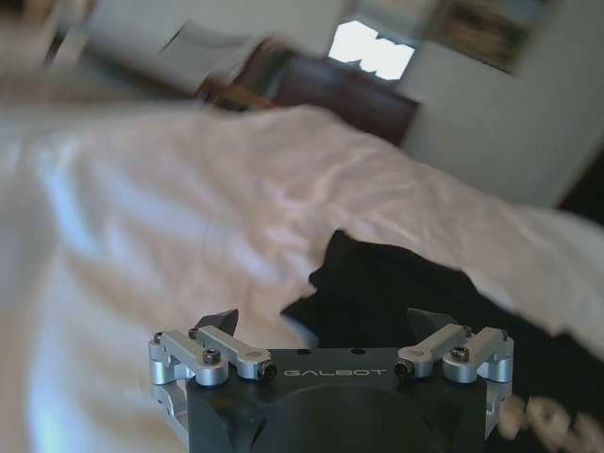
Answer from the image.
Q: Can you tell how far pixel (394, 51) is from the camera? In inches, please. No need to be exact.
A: It's 127 in away.
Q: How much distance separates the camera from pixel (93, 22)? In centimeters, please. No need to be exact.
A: It's 292 cm away.
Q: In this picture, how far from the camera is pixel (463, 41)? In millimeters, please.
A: About 3106 mm.
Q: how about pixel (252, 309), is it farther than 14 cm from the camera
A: Yes.
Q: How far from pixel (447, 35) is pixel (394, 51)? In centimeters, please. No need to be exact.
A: I'd say 45 cm.
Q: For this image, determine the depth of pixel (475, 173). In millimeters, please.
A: Estimated at 3440 mm.
